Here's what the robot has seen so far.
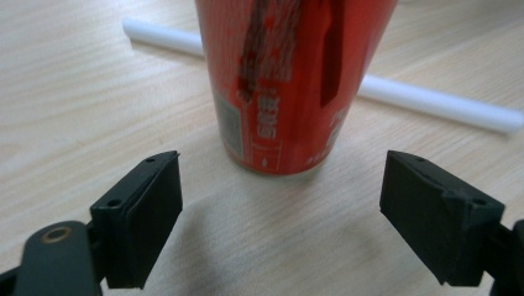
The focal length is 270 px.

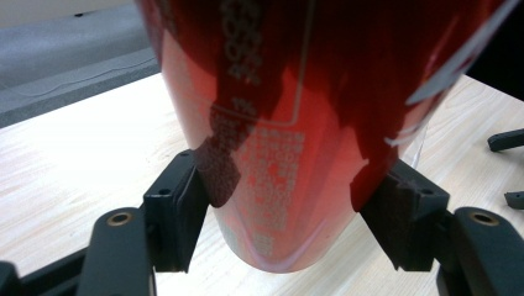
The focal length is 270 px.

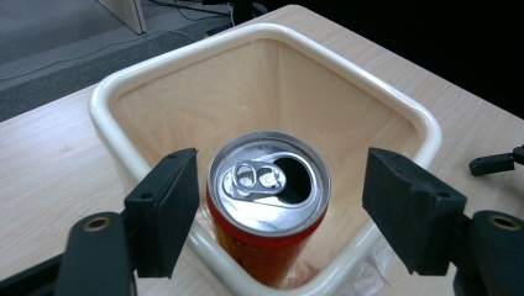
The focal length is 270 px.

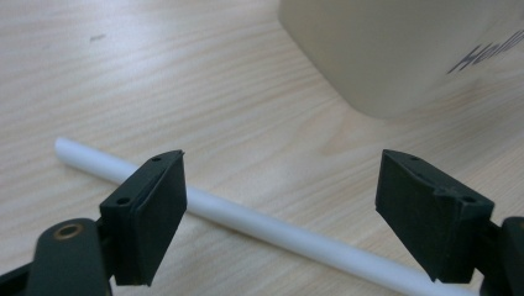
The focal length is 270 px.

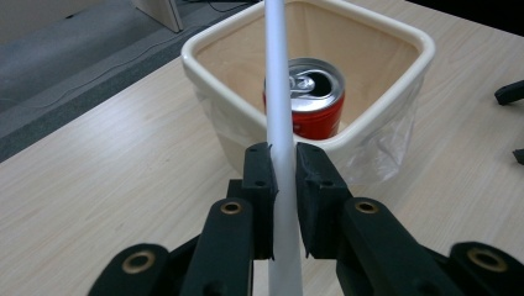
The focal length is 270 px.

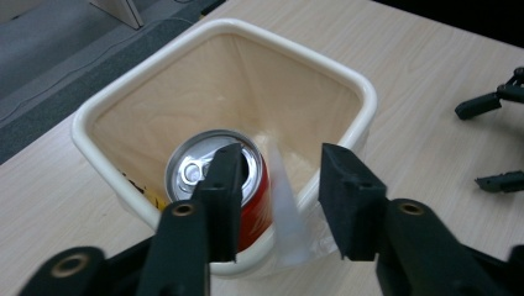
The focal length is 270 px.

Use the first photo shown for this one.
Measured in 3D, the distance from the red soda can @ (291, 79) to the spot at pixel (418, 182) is 4.6 cm.
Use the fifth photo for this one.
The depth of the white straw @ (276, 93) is 12.2 cm.
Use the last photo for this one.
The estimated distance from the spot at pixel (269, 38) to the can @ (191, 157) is 11.6 cm.
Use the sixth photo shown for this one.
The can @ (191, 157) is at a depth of 14.7 cm.
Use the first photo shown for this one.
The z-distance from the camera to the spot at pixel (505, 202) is 11.8 cm.
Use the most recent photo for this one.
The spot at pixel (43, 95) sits 131.3 cm from the camera.
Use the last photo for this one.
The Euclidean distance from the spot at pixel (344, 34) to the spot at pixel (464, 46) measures 17.2 cm.
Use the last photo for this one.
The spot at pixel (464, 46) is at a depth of 38.8 cm.
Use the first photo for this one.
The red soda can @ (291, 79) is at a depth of 7.3 cm.
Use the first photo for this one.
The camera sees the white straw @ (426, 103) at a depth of 14.2 cm.
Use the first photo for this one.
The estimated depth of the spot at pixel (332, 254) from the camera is 10.6 cm.
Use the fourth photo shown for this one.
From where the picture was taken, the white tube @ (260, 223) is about 13.3 cm away.
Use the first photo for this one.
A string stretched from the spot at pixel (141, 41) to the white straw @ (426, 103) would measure 17.5 cm.
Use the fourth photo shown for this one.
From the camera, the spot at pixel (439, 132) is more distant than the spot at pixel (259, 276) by 6.1 cm.
